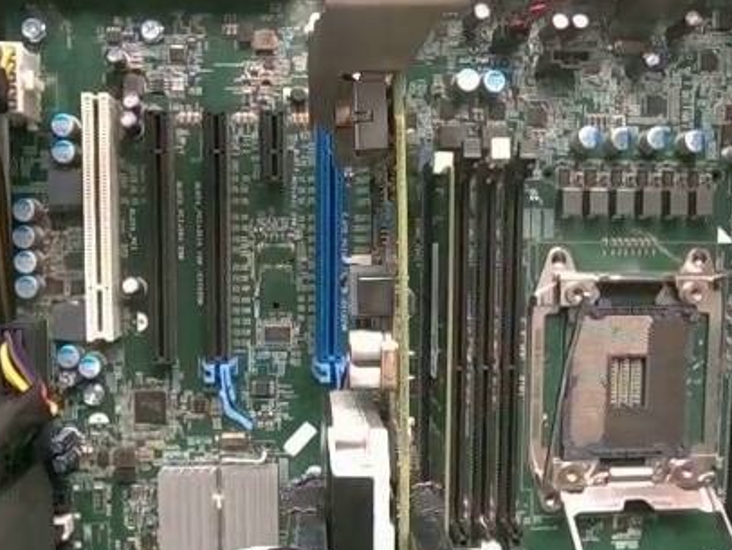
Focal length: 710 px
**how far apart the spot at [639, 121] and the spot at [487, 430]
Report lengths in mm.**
130 millimeters

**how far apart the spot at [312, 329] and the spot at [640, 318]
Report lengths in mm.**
125 millimeters

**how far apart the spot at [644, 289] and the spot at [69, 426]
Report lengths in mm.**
223 millimeters

